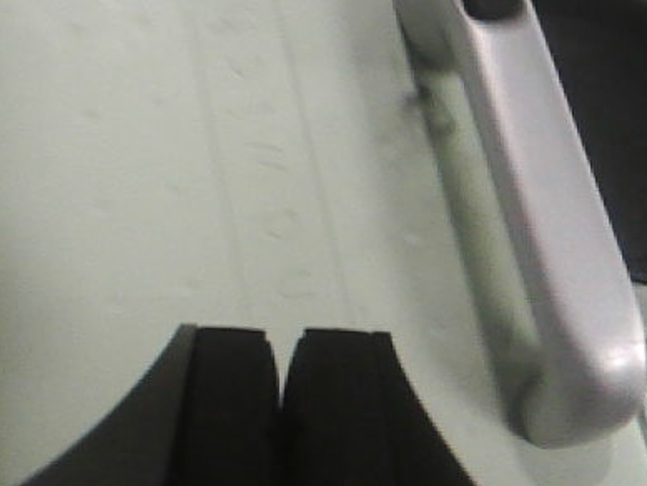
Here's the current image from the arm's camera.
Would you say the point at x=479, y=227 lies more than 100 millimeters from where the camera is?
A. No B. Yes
B.
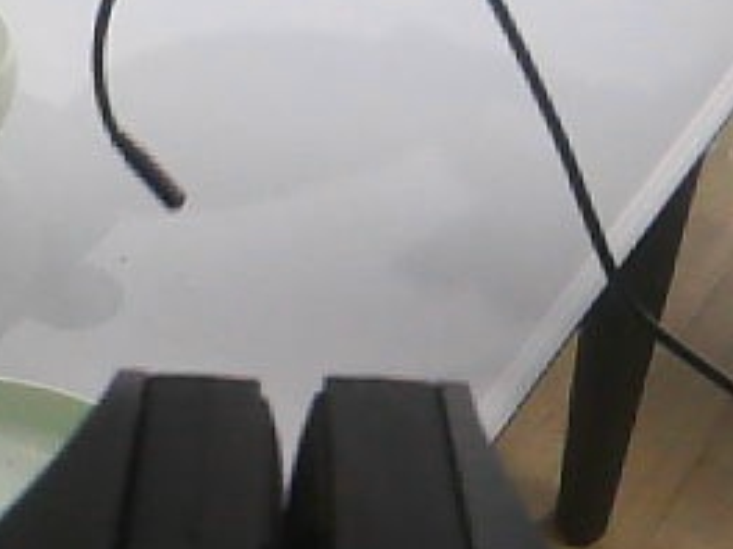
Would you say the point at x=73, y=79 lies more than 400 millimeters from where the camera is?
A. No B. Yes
B.
